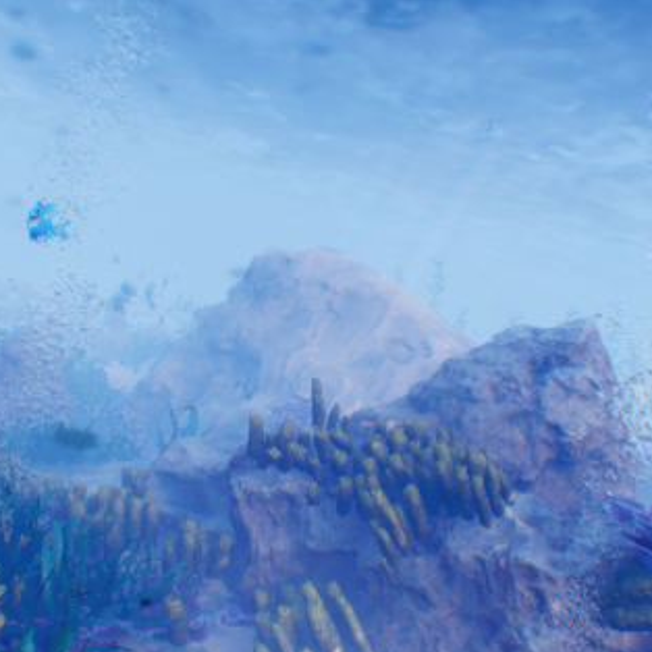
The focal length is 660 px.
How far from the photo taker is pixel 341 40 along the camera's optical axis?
71.7 feet

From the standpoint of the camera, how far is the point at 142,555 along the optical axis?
7.91m

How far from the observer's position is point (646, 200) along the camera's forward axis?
102ft

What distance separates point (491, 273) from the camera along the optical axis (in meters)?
72.9

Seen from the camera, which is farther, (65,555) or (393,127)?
(393,127)

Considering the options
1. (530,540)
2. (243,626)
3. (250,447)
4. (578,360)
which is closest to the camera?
(530,540)

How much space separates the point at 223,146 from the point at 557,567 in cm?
4121

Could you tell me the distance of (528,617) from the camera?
553cm

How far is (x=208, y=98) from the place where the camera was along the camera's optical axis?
32824 millimetres

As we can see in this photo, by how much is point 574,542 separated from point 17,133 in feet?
224

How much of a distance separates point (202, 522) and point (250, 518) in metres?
0.96

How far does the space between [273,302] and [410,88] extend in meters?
11.7

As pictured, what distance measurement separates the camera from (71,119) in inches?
1880

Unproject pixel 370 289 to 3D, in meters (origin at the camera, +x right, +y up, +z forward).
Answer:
(1.09, 0.93, 17.21)

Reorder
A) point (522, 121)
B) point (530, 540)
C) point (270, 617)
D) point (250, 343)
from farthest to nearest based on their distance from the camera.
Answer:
point (522, 121)
point (250, 343)
point (270, 617)
point (530, 540)

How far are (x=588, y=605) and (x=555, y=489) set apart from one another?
256cm

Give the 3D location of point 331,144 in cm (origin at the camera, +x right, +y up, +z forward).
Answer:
(15, 970, 3561)

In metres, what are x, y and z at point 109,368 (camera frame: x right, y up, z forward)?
(-7.87, -1.54, 23.42)

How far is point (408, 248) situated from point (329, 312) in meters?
54.7

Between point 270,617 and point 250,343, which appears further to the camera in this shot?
point 250,343

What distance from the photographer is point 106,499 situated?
7857 millimetres

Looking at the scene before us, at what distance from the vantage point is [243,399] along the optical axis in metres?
15.6

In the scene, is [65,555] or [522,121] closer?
[65,555]
